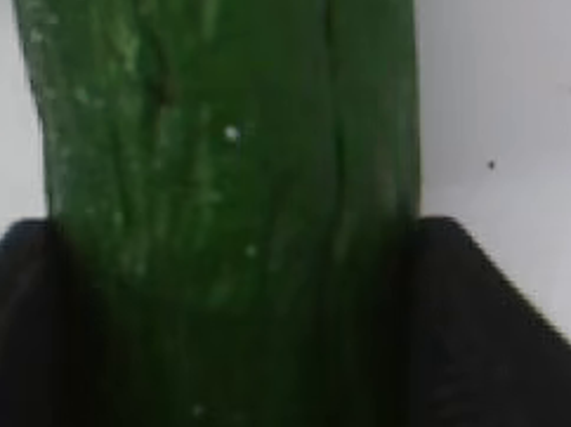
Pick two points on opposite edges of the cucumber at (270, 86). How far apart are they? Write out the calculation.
Real size: about 3.7 cm
Endpoints: (38, 114), (415, 69)
Size in pixels = sqrt((415 - 38)^2 + (114 - 69)^2) = 380 px
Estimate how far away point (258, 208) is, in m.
0.101
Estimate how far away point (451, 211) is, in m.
0.147
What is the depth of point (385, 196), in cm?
10.9
